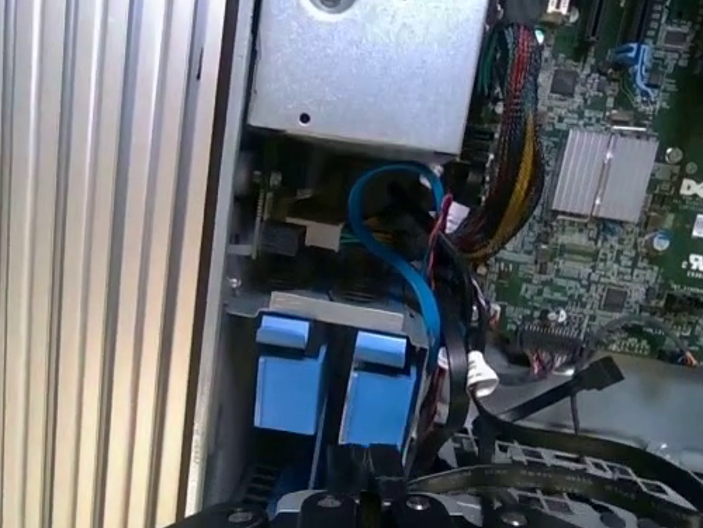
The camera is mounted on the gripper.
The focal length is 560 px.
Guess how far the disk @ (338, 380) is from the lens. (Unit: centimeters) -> In camera coordinates, the disk @ (338, 380) has a depth of 20.3 centimeters.
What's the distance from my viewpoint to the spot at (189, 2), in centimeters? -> The spot at (189, 2) appears at a camera distance of 32.2 centimeters.
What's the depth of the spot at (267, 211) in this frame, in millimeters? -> The spot at (267, 211) appears at a camera distance of 198 millimeters.
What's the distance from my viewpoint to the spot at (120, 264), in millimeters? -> The distance between the lens and the spot at (120, 264) is 345 millimeters.
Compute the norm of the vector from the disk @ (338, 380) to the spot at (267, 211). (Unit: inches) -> A string stretched from the disk @ (338, 380) to the spot at (267, 211) would measure 2.6 inches.
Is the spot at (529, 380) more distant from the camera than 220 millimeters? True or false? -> True.
